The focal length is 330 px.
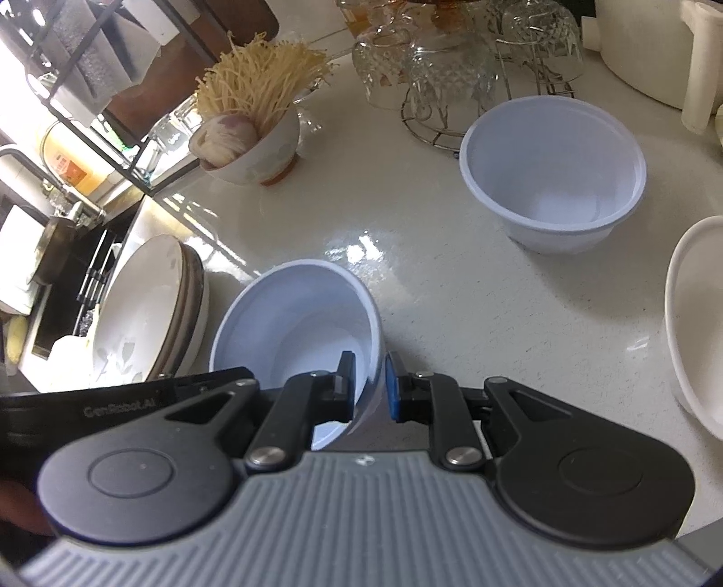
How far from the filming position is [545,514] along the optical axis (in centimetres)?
3.6

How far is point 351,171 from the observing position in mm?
298

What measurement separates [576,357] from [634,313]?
0.153ft

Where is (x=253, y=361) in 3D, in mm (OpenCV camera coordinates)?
(-69, 52, 194)

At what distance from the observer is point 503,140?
0.198 meters

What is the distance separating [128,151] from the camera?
51.3cm

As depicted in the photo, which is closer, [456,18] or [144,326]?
[456,18]

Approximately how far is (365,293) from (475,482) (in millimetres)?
112

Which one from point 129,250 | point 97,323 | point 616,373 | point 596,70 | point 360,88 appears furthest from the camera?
point 129,250

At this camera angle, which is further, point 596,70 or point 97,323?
point 97,323

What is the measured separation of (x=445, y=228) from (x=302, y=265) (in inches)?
4.17

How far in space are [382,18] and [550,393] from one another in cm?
27.7

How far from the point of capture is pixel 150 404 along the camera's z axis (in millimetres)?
110

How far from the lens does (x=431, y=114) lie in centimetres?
26.3

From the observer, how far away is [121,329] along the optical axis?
304 millimetres

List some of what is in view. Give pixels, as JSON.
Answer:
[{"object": "sink", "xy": [62, 282]}, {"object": "white bowl", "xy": [692, 325]}]

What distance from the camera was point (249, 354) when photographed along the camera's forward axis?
0.193m

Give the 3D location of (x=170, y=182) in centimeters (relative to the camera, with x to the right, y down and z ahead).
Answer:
(-33.6, -16.5, 49.1)
